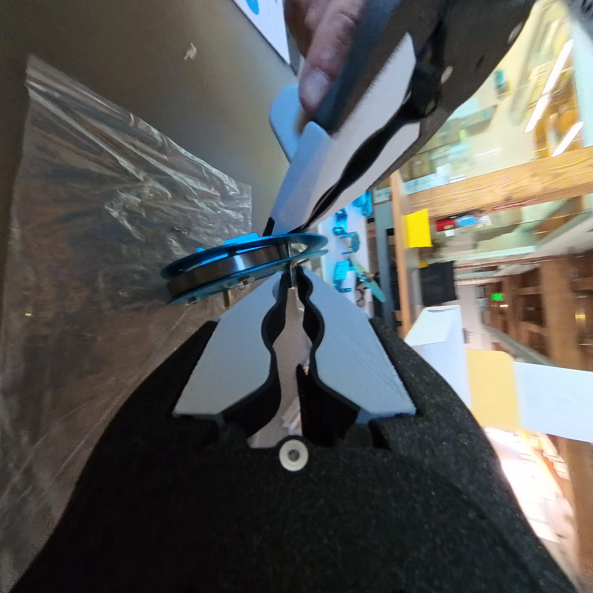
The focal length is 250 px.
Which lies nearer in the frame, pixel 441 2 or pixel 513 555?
pixel 513 555

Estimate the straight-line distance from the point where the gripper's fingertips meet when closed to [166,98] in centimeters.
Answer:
18.9

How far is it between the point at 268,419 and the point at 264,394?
13mm

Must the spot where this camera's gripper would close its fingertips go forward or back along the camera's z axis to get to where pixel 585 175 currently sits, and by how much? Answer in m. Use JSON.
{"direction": "forward", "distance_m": 1.672}

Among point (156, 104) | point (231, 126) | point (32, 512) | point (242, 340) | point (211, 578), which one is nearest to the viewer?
point (211, 578)

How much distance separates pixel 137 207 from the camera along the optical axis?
178mm

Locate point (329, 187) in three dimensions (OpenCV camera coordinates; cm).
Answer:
(1.7, -5.6, 12.7)

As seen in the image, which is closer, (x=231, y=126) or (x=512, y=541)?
(x=512, y=541)

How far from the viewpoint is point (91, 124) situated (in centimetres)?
15.8

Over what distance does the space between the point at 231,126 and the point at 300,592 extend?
330 millimetres

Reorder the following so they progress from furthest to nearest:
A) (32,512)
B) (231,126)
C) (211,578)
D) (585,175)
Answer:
1. (585,175)
2. (231,126)
3. (32,512)
4. (211,578)

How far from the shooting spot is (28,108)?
0.134m

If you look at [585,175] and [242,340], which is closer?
[242,340]

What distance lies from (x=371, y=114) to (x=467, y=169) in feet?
15.438

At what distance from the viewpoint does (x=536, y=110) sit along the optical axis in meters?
3.377

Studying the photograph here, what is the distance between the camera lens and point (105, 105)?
165 mm

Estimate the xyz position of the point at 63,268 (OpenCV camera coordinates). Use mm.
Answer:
(-132, -16, 141)

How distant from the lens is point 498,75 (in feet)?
11.494

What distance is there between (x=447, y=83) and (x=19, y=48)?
22.1 cm

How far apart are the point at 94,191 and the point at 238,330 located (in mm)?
149

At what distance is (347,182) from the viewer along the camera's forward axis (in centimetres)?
13.8

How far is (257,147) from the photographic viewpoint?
0.302 metres

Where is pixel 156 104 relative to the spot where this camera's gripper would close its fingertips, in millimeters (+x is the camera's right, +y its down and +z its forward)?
(-109, -136, 44)

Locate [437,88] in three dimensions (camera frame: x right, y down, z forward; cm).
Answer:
(6.6, -9.8, 11.7)

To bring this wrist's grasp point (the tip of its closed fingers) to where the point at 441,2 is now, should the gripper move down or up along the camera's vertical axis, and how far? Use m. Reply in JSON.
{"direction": "up", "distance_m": 0.087}

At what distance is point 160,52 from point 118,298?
204 millimetres

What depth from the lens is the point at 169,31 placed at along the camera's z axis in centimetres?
21.1
